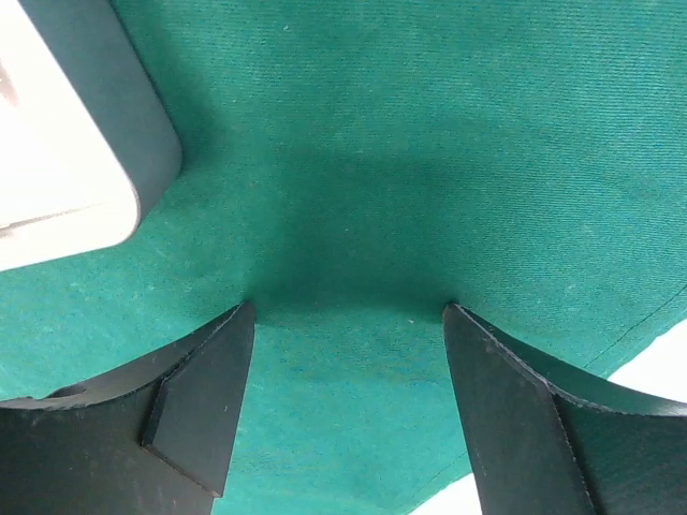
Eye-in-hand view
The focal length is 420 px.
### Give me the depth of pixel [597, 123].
Around 10.6 centimetres.

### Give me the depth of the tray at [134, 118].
Around 9.3 centimetres.

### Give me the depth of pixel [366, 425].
Around 19.2 centimetres.

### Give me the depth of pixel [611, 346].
Around 15.6 centimetres.

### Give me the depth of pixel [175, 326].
Around 15.4 centimetres.

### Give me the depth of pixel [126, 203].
Around 9.3 centimetres.

